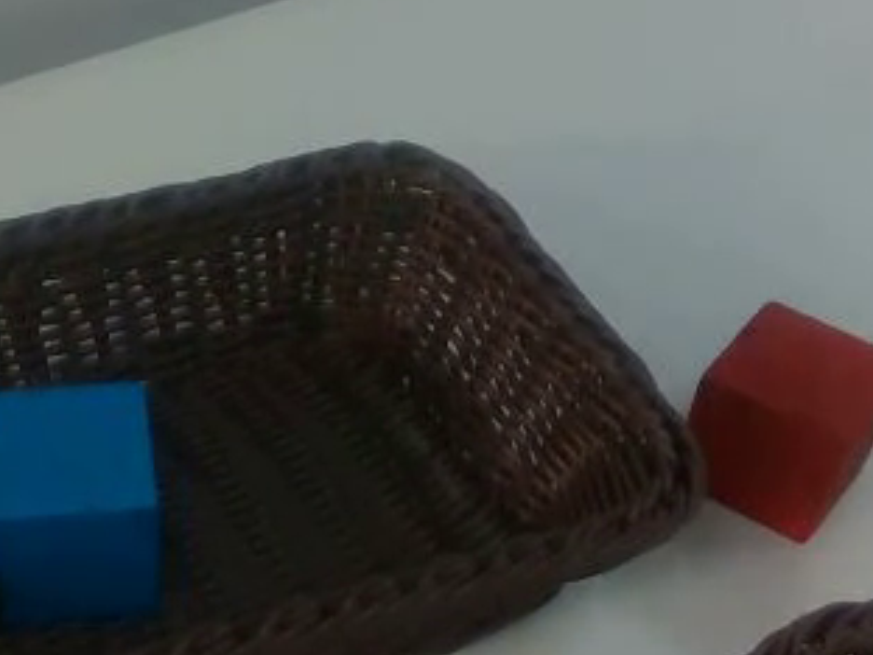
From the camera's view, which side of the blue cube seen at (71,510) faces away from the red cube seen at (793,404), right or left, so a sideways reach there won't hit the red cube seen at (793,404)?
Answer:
Left.
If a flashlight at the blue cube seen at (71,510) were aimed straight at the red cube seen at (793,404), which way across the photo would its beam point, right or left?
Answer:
Right.
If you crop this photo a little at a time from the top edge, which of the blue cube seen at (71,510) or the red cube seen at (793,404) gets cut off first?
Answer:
The red cube.
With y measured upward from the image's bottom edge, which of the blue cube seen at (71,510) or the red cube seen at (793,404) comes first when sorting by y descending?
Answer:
The red cube.
